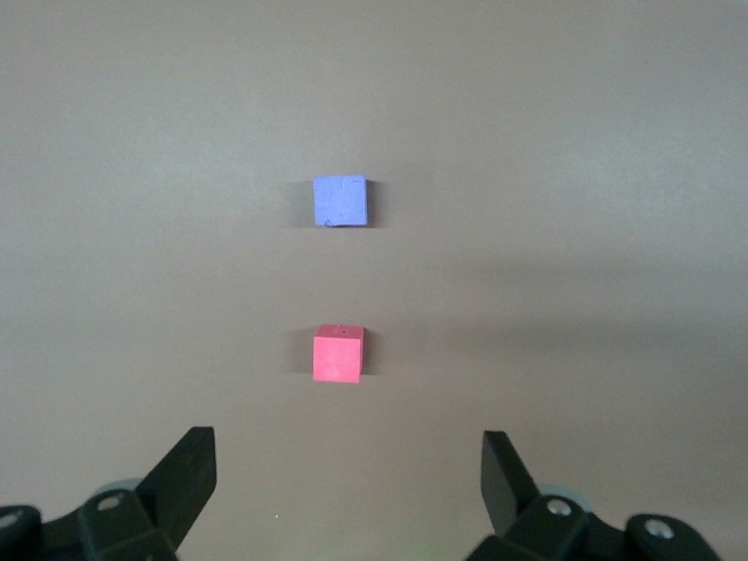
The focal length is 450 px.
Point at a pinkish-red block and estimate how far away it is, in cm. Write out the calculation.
Location: (339, 344)
Edge pixels: (336, 382), (339, 324)
Size in the image = sqrt((339 - 336)^2 + (382 - 324)^2) = 58 px
Physical size: about 7.7 cm
Depth = focal length * physical size / size in the image = 450 * 7.7 / 58 = 59.7 cm
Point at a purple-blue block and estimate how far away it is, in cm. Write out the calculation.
Location: (339, 193)
Edge pixels: (315, 201), (366, 199)
Size in the image = sqrt((366 - 315)^2 + (201 - 199)^2) = 51 px
Physical size: about 6.2 cm
Depth = focal length * physical size / size in the image = 450 * 6.2 / 51 = 54.7 cm
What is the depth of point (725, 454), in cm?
64.8
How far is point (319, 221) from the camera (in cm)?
55.0
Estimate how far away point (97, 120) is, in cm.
59.2
